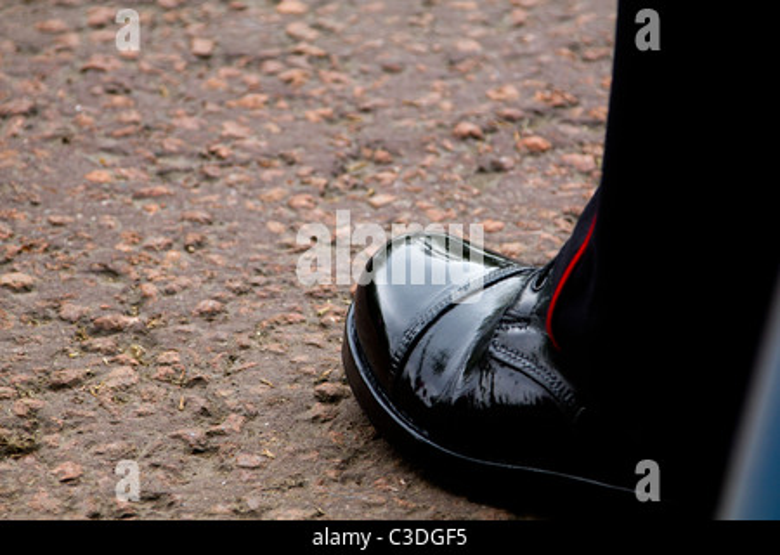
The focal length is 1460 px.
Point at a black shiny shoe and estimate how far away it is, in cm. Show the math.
Pixel: (472, 370)
Opposite edges: (368, 262), (635, 502)
Span in pixels = sqrt((635 - 368)^2 + (502 - 262)^2) = 359 px
Physical span: about 18.6 cm
Depth = focal length * physical span / span in pixels = 1460 * 18.6 / 359 = 75.6 cm
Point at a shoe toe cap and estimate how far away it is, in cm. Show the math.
Pixel: (423, 295)
Opposite edges: (356, 333), (500, 255)
Span in pixels = sqrt((500 - 356)^2 + (333 - 255)^2) = 164 px
Physical span: about 9.0 cm
Depth = focal length * physical span / span in pixels = 1460 * 9.0 / 164 = 80.1 cm
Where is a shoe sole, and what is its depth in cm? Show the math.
Pixel: (467, 463)
Opposite edges: (349, 384), (643, 509)
Span in pixels = sqrt((643 - 349)^2 + (509 - 384)^2) = 319 px
Physical span: about 16.5 cm
Depth = focal length * physical span / span in pixels = 1460 * 16.5 / 319 = 75.5 cm
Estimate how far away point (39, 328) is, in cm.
93.0
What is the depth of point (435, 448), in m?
0.76
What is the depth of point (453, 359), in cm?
75.9
